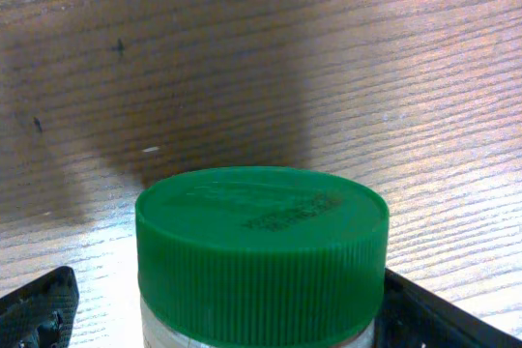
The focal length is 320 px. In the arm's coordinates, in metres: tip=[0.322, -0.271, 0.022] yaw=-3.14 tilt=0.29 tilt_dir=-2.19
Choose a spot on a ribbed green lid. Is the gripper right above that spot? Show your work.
Ribbed green lid: pixel (263, 236)
Going straight down, the gripper lands at: (204, 245)
Offset right in the image ≈ 0.005 m
Offset up in the image ≈ 0.026 m
Image right, in the arm's axes = (cos(yaw), sin(yaw)) = (cos(-3.14), sin(-3.14)) = (-1.000, -0.002)
Image up, in the arm's axes = (-sin(yaw), cos(yaw)) = (0.002, -1.000)
Move = offset right × image right + offset up × image up = 0.005 × (-1.000, -0.002) + 0.026 × (0.002, -1.000) = (-0.005, -0.026) m
New position = tip + move = (0.322, -0.271) + (-0.005, -0.026) = (0.317, -0.297) m
Distance to move = √((-0.005)² + (-0.026)²) = 0.026 m
Lined up (within 0.02 m)? 0.026 ≥ 0.02, so no
